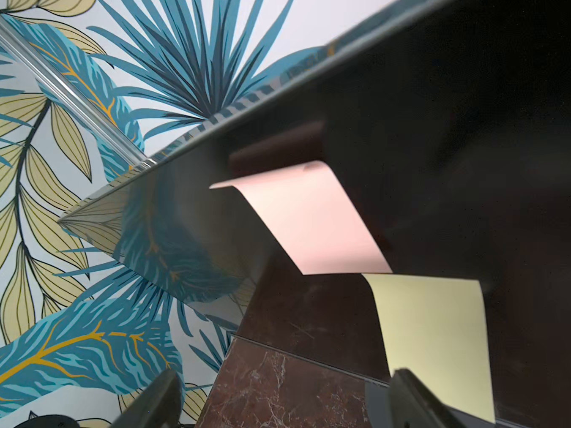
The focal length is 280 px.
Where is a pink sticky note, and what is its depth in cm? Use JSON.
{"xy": [296, 197], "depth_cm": 11.9}
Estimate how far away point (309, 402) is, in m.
0.584
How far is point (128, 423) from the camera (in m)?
0.070
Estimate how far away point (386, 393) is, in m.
0.496
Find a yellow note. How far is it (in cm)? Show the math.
Position in the image: (429, 310)
Endpoints: (386, 352), (486, 342)
Size in the image = √((486 − 386)² + (352 − 342)²) = 100 px
True size ≈ 5.4 cm
Depth = focal length × true size / size in the image = 280 × 5.4 / 100 = 15.1 cm
